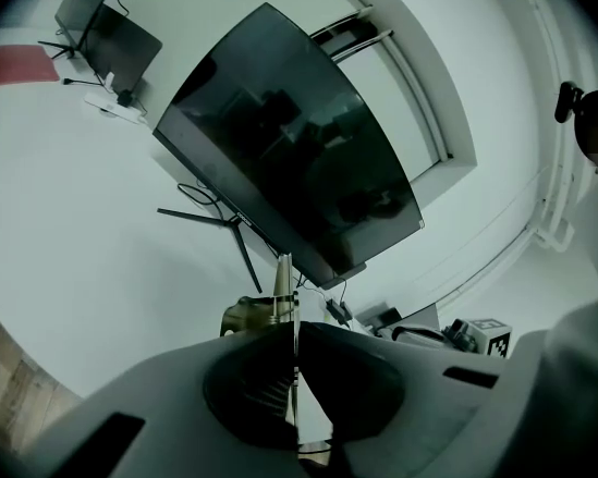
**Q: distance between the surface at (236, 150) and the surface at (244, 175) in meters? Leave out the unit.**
0.05

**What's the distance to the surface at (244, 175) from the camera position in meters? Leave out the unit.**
0.32

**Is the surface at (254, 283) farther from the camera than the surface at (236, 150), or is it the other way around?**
surface at (254, 283)

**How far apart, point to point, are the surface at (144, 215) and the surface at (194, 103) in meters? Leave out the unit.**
0.25

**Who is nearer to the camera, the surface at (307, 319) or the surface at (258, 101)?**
surface at (258, 101)

